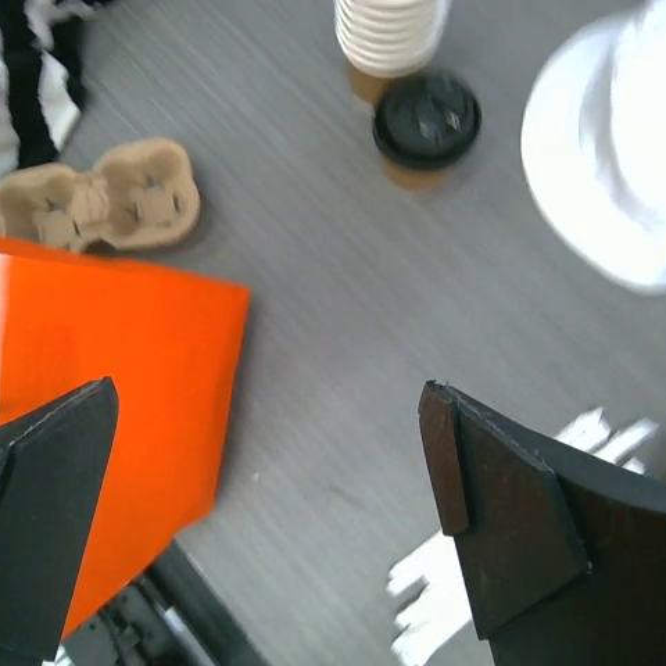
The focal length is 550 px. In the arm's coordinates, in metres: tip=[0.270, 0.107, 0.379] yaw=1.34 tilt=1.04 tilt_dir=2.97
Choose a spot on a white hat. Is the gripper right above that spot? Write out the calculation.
White hat: at (619, 144)
Where the gripper would land: (315, 414)
Error right in the image ≈ 0.248 m
Error up in the image ≈ 0.213 m
Image right, in the arm's axes = (cos(yaw), sin(yaw)) = (cos(1.34), sin(1.34)) = (0.229, 0.973)
Image up, in the arm's axes = (-sin(yaw), cos(yaw)) = (-0.973, 0.229)
Move = error right · image right + error up · image up = 0.248 · (0.229, 0.973) + 0.213 · (-0.973, 0.229) = (-0.150, 0.290) m
Target = tip + move = (0.270, 0.107) + (-0.150, 0.290) = (0.120, 0.397) m
Length of the move = √((-0.150)² + 0.290²) = 0.326 m
Lined up (within 0.02 m)? 0.326 ≥ 0.02, so no
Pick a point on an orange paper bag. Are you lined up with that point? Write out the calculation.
Orange paper bag: at (157, 329)
Where the gripper would land: (315, 414)
Error right in the image ≈ -0.099 m
Error up in the image ≈ 0.053 m
Image right, in the arm's axes = (cos(yaw), sin(yaw)) = (cos(1.34), sin(1.34)) = (0.229, 0.973)
Image up, in the arm's axes = (-sin(yaw), cos(yaw)) = (-0.973, 0.229)
Move = error right · image right + error up · image up = -0.099 · (0.229, 0.973) + 0.053 · (-0.973, 0.229) = (-0.074, -0.084) m
Target = tip + move = (0.270, 0.107) + (-0.074, -0.084) = (0.196, 0.023) m
Length of the move = √((-0.074)² + (-0.084)²) = 0.112 m
Lined up (within 0.02 m)? 0.112 ≥ 0.02, so no
